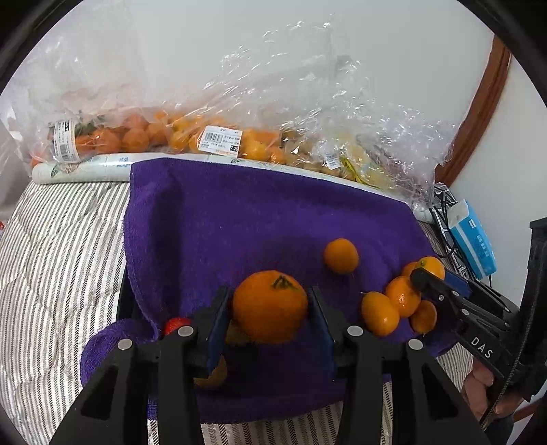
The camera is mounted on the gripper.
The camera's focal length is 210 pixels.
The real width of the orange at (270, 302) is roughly 3.8 centimeters.
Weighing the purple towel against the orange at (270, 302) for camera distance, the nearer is the orange.
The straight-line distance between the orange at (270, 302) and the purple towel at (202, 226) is 11.5 centimeters.
